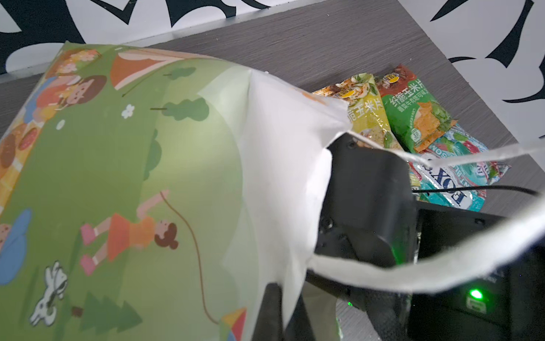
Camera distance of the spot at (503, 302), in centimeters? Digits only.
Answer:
10.8
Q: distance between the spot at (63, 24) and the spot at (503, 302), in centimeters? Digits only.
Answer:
49.0
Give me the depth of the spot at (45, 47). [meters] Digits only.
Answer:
0.332
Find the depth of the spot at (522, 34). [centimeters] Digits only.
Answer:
44.0
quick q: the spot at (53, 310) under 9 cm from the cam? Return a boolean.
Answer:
false
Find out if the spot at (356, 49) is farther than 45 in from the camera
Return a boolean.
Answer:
false
